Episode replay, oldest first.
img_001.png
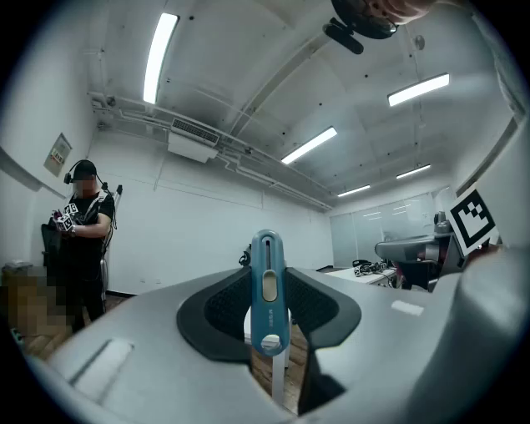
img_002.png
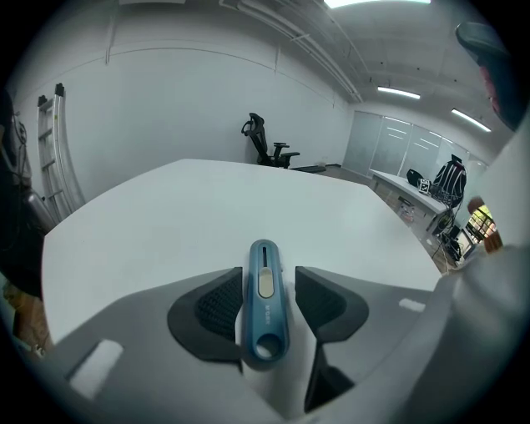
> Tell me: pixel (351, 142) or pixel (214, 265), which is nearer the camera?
pixel (214, 265)
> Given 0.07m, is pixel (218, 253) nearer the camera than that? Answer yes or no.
no
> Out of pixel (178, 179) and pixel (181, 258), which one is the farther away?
pixel (178, 179)
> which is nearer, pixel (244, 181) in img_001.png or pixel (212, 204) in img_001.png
pixel (212, 204) in img_001.png
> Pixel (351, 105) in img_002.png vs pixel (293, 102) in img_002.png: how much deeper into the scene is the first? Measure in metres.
1.24
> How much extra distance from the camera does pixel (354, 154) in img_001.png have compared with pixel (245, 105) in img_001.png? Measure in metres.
1.09
